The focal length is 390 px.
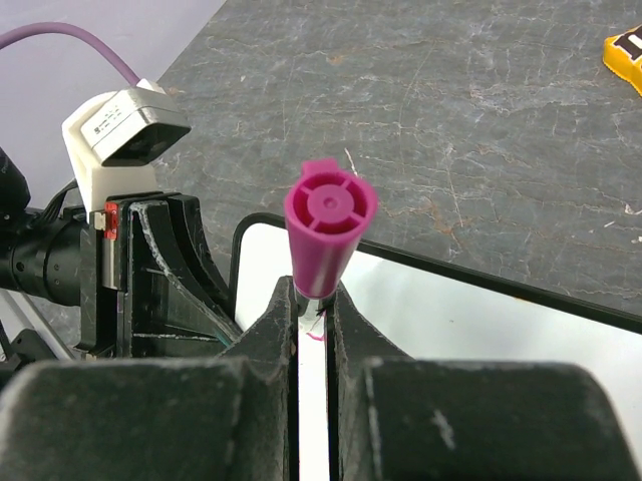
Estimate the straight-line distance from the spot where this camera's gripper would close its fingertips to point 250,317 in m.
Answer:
0.10

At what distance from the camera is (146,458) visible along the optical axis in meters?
0.03

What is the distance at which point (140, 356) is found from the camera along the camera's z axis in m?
0.22

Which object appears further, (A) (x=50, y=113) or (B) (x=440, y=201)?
(A) (x=50, y=113)

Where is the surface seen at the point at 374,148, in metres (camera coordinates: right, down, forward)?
(0.055, -0.091, 0.387)

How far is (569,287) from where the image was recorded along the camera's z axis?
0.28m

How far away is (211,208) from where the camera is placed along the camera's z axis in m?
0.43

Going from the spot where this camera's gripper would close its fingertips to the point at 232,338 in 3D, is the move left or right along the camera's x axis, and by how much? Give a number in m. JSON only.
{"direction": "left", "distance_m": 0.048}

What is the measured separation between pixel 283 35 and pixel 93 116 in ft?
1.25

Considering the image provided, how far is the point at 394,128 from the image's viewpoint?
389 mm

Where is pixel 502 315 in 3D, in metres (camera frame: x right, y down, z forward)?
(0.075, 0.030, 0.159)

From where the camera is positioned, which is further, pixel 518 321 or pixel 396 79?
pixel 396 79

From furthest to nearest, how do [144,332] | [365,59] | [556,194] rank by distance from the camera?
[365,59]
[556,194]
[144,332]

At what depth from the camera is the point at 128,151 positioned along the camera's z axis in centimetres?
20.9

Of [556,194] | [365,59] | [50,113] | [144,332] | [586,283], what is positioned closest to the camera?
[144,332]

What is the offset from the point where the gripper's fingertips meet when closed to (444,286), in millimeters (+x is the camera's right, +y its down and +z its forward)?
(57, 1, 20)

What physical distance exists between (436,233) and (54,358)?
1.338 ft

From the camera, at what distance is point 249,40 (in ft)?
1.75

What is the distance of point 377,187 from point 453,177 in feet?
0.22

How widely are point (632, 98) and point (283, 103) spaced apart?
1.095ft

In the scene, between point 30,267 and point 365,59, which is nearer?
point 30,267

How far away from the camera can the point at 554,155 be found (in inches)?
12.69

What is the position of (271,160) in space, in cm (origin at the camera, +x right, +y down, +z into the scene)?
(-5.2, -8.7, 42.7)

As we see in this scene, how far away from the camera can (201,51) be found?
22.24 inches

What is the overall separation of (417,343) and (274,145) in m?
0.31

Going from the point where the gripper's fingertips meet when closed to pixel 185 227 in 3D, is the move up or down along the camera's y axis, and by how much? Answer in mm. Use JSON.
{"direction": "up", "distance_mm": 26}

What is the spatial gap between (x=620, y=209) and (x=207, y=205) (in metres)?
0.38
